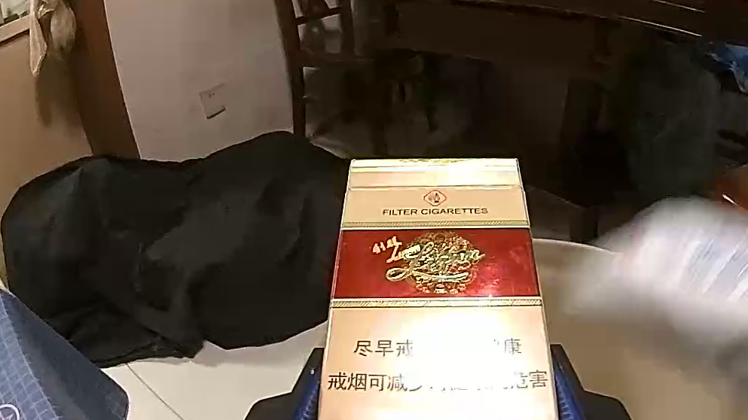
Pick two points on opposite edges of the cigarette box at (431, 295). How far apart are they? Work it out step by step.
Actual size ≈ 5.4 cm
Edge pixels: (331, 295), (541, 295)
Size in pixels = 541 - 331 = 210 px
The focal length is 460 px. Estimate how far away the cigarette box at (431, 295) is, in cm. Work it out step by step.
Distance = focal length × actual size / size in pixels = 460 × 5.4 / 210 = 11.8 cm
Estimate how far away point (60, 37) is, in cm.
84.2
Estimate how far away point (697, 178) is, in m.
1.240
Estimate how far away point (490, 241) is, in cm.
12.7
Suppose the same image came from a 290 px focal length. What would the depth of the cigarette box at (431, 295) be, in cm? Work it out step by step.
Distance = focal length × actual size / size in pixels = 290 × 5.4 / 210 = 7.5 cm
